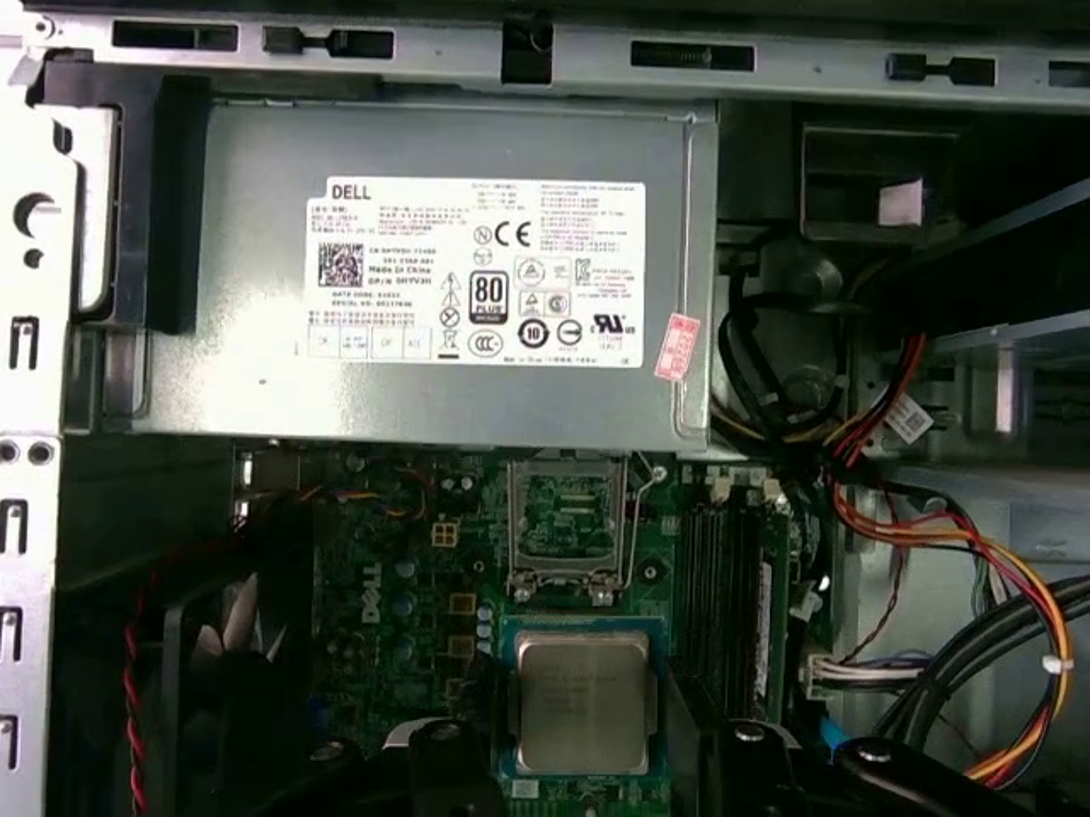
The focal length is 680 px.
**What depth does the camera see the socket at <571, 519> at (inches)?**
Around 11.7 inches.

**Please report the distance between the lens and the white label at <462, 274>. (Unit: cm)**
Maybe 15.5 centimetres.

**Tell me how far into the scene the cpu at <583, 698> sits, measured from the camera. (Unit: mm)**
151 millimetres or so.

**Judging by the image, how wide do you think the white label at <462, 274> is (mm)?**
I'd estimate 42 millimetres.

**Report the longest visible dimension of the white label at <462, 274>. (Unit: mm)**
It measures roughly 78 millimetres.

